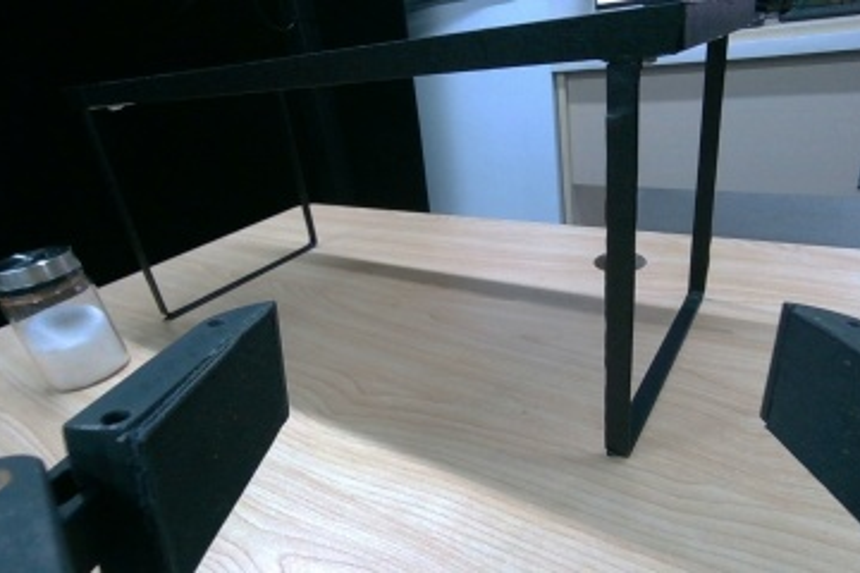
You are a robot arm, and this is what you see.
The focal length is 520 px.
camera depth of the jar ... 377 mm
real length of the jar ... 107 mm
